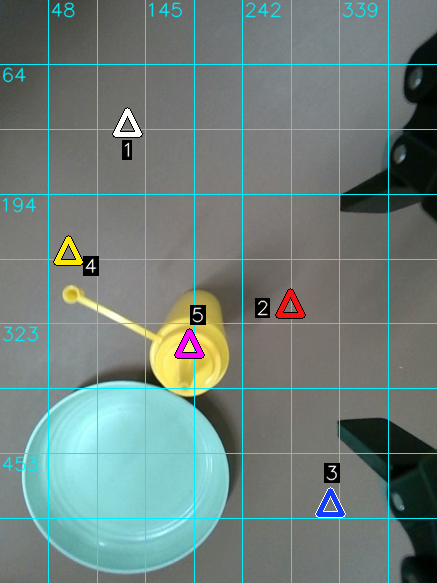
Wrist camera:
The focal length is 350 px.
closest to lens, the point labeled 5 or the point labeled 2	point labeled 5
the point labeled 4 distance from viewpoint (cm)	34
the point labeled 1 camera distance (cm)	33
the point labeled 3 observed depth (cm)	37
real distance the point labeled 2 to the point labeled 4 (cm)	22
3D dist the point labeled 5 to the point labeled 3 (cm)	30
